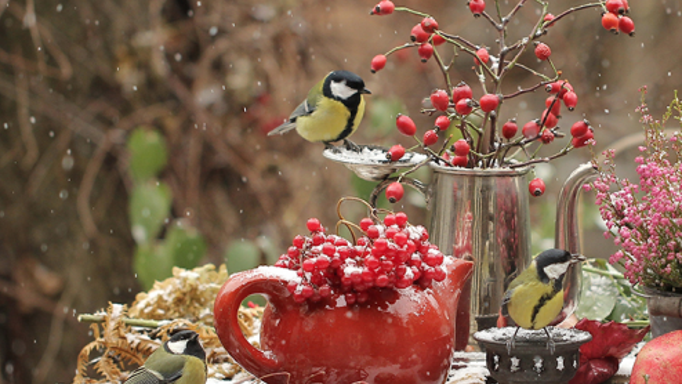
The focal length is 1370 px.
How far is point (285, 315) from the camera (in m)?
1.101
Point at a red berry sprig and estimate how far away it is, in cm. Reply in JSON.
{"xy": [493, 75], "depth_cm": 124.9}
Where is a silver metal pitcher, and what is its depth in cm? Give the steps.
Location: (493, 232)
Edge pixels: (430, 163), (562, 315)
Apparent size = √((562 − 430)² + (315 − 163)²) = 201 px
Actual size ≈ 18.4 cm
Depth = focal length × actual size ÷ apparent size = 1370 × 18.4 ÷ 201 = 125.4 cm
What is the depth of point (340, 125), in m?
1.284
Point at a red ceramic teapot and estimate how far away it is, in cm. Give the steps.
Location: (345, 339)
Edge pixels: (218, 336), (453, 344)
Apparent size = √((453 − 218)² + (344 − 336)²) = 235 px
Actual size ≈ 18.8 cm
Depth = focal length × actual size ÷ apparent size = 1370 × 18.8 ÷ 235 = 109.6 cm
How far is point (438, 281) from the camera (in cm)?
114.0
